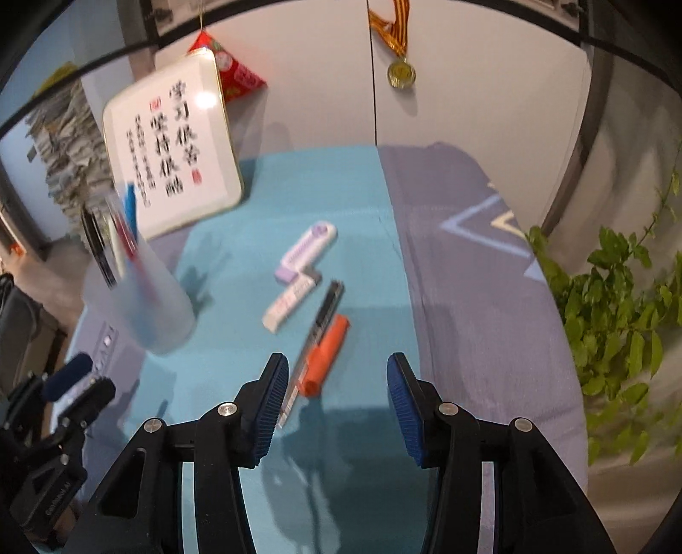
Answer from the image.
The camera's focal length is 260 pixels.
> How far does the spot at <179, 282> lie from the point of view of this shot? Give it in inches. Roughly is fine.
10 in.
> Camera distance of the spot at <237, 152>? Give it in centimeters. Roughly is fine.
58 cm.
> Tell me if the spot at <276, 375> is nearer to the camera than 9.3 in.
Yep.
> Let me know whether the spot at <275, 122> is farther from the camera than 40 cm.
Yep.
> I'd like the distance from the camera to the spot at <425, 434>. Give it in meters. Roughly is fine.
0.07 m.
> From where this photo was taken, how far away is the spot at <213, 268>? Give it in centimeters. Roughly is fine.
26 cm.
